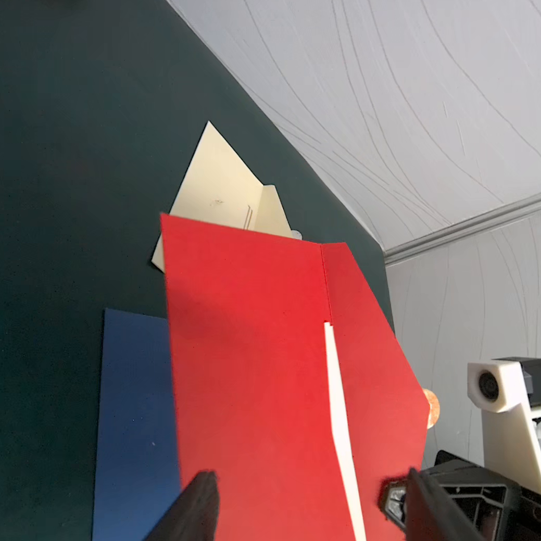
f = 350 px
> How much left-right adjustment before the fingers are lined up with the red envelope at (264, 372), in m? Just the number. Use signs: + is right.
-0.024
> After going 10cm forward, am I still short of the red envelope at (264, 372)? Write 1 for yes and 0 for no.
0
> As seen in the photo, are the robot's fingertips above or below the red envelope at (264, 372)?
below
